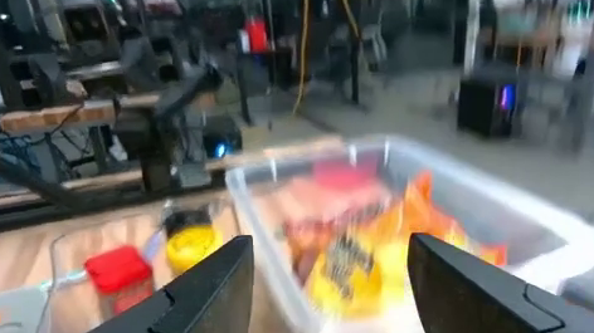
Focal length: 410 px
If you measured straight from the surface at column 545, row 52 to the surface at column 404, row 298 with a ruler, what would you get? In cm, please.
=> Best guess: 362.1 cm.
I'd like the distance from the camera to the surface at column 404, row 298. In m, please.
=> It's roughly 0.232 m from the lens.
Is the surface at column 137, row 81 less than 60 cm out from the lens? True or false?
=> true
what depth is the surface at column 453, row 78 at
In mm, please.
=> Its depth is about 5242 mm.
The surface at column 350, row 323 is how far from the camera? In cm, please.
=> It's about 18.6 cm away.
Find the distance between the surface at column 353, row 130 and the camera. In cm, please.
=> About 373.9 cm.
